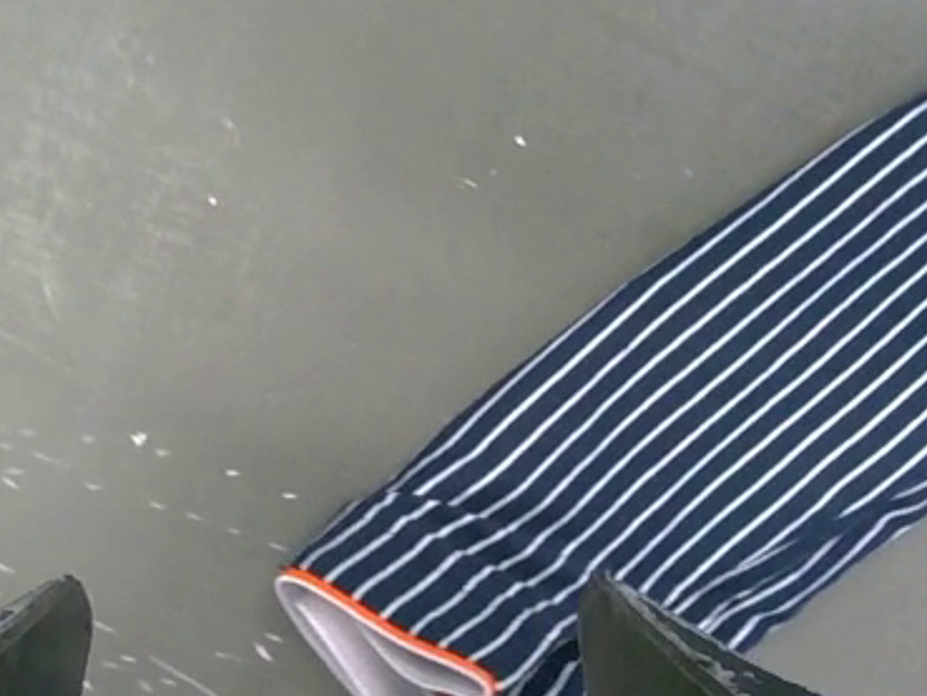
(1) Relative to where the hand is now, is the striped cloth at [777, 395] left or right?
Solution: right
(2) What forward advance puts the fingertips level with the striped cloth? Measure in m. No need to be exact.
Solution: 0.08
